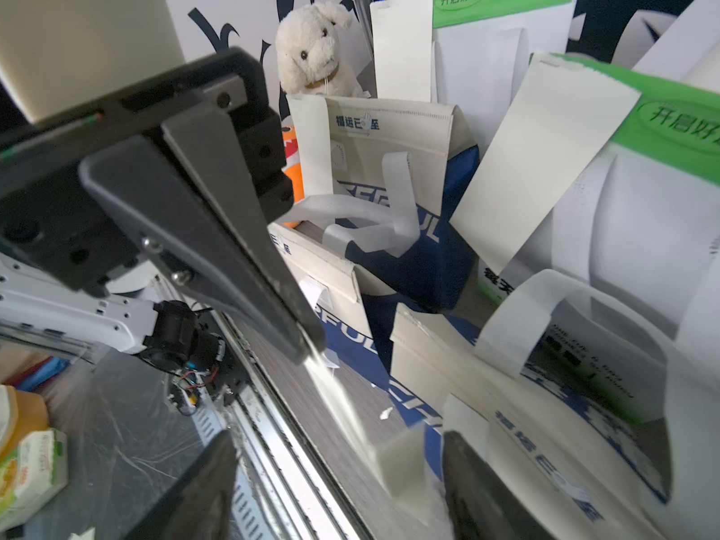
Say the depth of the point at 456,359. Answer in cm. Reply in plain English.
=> Looking through the camera, the point at 456,359 is about 16.6 cm away.
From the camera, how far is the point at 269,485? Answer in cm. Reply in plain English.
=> In camera coordinates, the point at 269,485 has a depth of 41.0 cm.
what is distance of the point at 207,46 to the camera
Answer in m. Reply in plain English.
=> The estimated depth of the point at 207,46 from the camera is 0.587 m.
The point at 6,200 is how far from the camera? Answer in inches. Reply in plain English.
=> In camera coordinates, the point at 6,200 has a depth of 3.0 in.
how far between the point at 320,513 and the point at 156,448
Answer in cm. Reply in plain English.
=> A straight line from the point at 320,513 to the point at 156,448 would be 32.3 cm long.
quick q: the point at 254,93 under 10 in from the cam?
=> yes
